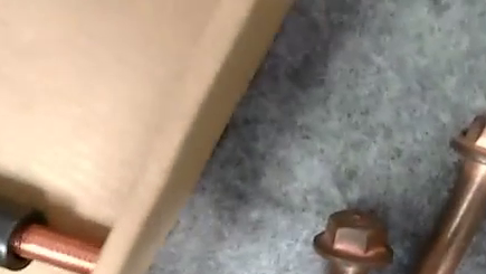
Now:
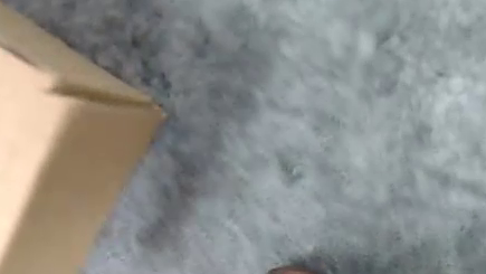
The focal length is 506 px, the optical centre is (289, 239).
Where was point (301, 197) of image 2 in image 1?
[450, 31]
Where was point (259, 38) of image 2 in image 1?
out of view
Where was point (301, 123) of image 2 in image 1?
out of view
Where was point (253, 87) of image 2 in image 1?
out of view
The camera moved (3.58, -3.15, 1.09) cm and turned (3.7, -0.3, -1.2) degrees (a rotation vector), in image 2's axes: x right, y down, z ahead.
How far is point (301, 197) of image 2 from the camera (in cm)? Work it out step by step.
Match in image 1: (450, 31)
Lens distortion: small
With the camera's turn undone = (450, 31) rotated by (-3.7, 0.3, 1.2) degrees = (453, 71)
Parallax in x = 453 - 301 = 152 px
Pixels from centre = 453 - 289 = 164 px
Depth = (focal length × move right - pixels from centre × move ahead) / parallax = (506 × 3.58 - 164 × 1.09) / 152 = (1811.48 - 178.76) / 152 = 1632.72 / 152 = 10.7 cm
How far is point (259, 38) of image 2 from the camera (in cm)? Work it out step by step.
Match in image 1: out of view, so can't triangulate
Estimated depth ≈ 10.4 cm
